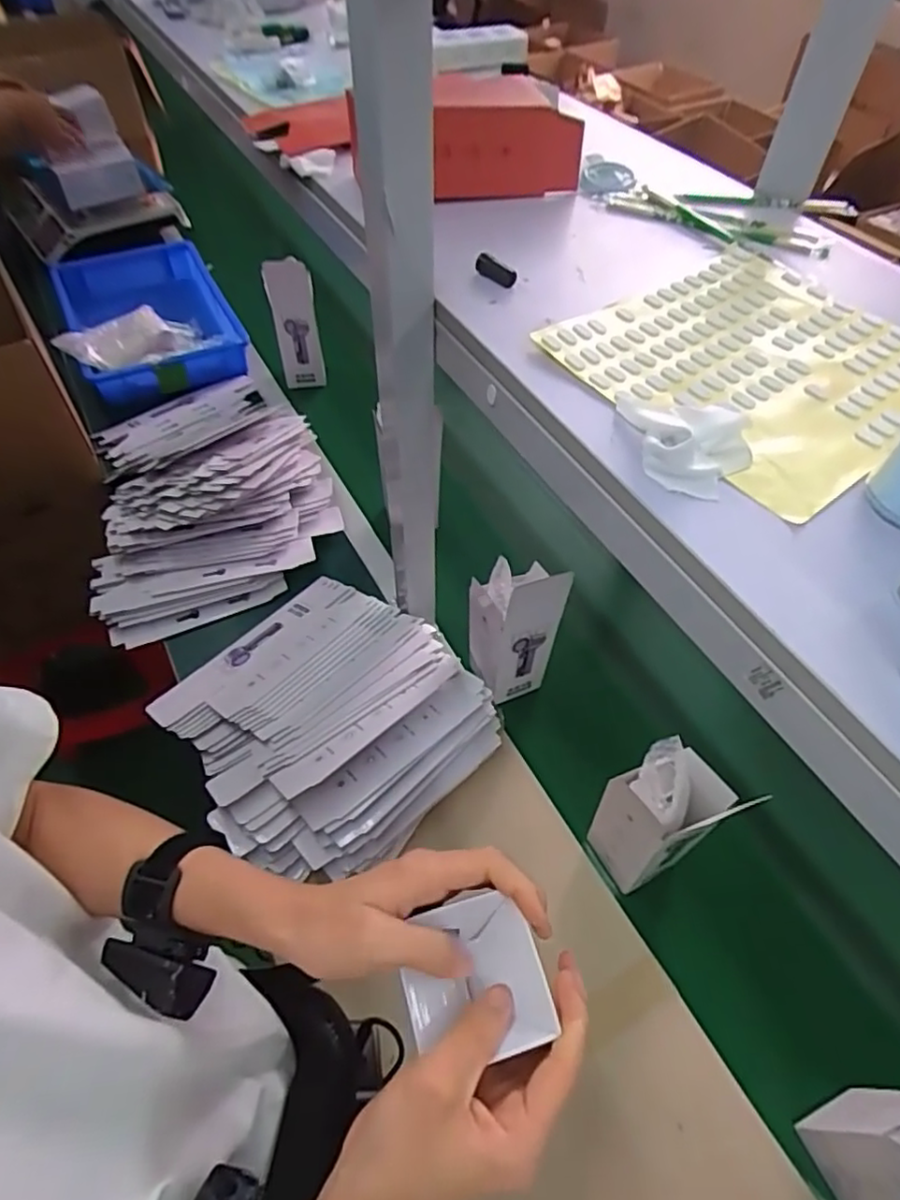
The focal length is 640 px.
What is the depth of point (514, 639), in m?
0.73
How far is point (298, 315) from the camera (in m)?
1.14
